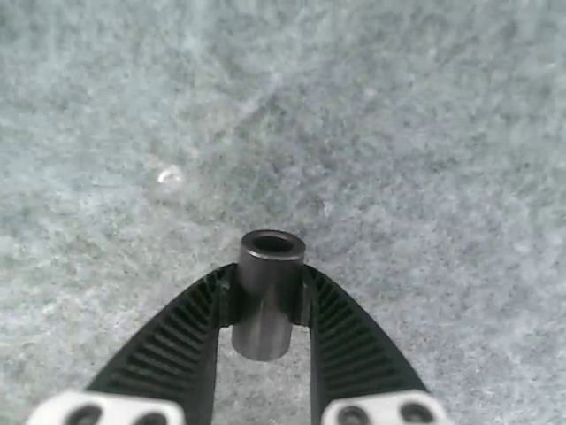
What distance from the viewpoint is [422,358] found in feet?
0.477

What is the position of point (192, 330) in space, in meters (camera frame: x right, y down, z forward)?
(-0.024, 0.028, 0.096)

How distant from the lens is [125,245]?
0.131 meters

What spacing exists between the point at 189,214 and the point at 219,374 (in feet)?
0.201

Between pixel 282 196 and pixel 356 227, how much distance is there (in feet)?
0.086

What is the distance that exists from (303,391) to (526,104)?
121 millimetres

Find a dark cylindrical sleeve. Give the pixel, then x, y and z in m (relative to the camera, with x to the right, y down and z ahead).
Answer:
(267,302), at (-0.007, 0.025, 0.112)

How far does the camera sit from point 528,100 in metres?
0.116

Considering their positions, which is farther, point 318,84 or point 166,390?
point 318,84

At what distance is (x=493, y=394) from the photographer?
5.91 inches

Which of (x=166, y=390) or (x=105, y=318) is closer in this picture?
(x=166, y=390)

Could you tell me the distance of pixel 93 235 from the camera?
0.130m

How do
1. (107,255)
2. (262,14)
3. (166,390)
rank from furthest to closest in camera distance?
(107,255)
(262,14)
(166,390)

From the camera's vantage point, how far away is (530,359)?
0.474 feet

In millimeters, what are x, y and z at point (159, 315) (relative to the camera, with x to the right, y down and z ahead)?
(-33, 25, 98)

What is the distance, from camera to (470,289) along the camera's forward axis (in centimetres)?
13.6

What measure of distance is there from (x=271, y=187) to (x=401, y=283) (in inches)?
2.16

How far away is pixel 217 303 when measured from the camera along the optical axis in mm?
110
